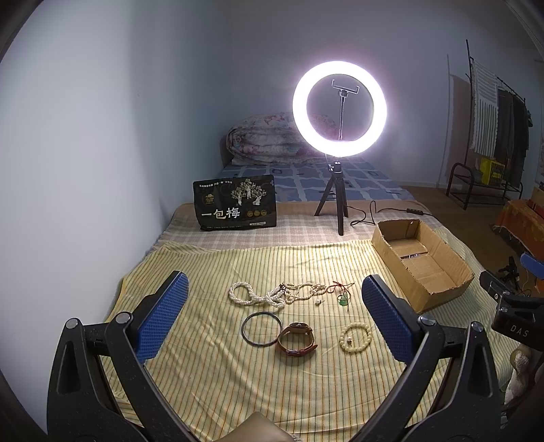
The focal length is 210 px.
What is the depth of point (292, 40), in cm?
126.2
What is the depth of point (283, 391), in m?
0.221
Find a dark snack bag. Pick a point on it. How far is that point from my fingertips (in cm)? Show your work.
Where the fingertips would meet: at (272, 269), depth: about 13.1 cm
Dark snack bag: at (225, 203), depth: about 59.1 cm
Ahead = object depth - fingertip depth = 59.1 - 13.1 = 46.0 cm
Right of the fingertips: about -13.5 cm
Down from the fingertips: about -6.7 cm
Straight-line distance = sqrt(ahead^2 + right^2 + down^2) = sqrt(46.0^2 + (-13.5)^2 + (-6.7)^2) = 48.4 cm
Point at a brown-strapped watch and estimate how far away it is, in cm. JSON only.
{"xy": [297, 327], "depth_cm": 30.7}
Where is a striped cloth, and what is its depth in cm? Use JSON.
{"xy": [214, 378], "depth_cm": 23.7}
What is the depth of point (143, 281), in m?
0.398
